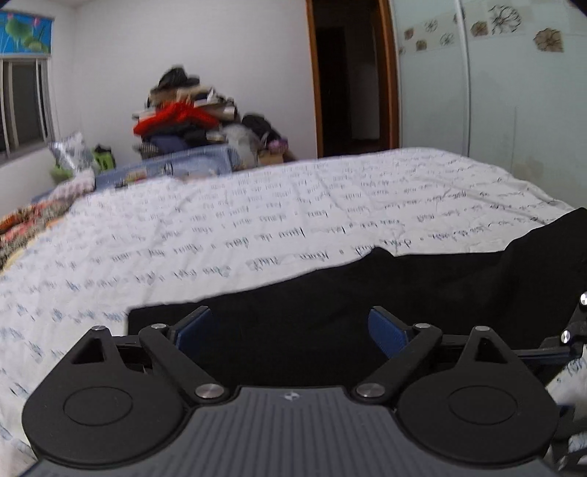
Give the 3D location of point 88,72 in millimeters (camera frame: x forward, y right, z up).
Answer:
(1916, -2204, 1869)

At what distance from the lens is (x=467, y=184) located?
20.56 inches

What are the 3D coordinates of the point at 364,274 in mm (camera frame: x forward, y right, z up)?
(288, 78, -32)

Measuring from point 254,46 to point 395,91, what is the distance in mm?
1547

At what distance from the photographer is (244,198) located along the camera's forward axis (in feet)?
1.886

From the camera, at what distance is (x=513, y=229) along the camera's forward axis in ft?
1.136

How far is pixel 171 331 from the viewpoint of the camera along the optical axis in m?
0.101

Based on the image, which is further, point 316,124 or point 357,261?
point 316,124

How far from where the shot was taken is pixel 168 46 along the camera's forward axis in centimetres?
202.6

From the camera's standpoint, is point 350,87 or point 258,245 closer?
point 258,245

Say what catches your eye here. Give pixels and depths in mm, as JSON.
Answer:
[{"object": "black pants", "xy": [367, 294], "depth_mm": 266}, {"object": "bed", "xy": [257, 220], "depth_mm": 460}]

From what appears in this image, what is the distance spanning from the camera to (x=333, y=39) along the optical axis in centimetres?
260.0

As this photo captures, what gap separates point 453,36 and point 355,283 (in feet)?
4.338

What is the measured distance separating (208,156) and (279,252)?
1.116 m

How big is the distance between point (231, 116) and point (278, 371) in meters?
2.454

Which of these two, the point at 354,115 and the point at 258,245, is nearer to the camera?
the point at 258,245

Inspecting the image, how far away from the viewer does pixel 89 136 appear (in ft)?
7.414

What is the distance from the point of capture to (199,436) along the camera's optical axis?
0.043 m
